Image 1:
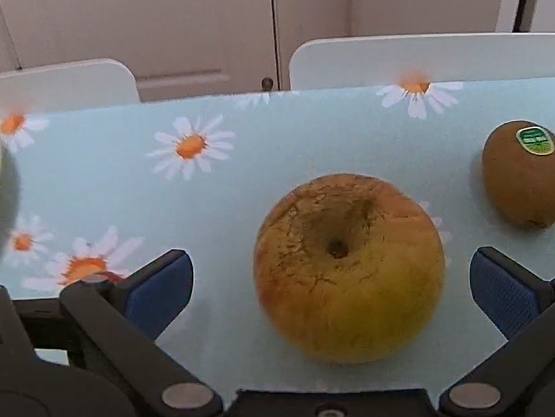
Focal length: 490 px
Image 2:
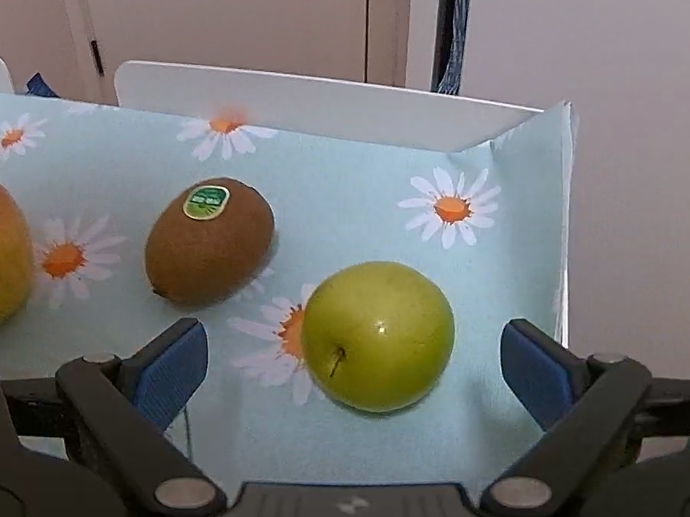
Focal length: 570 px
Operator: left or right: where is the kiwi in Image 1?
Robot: Right
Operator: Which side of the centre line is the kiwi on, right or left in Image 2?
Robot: Left
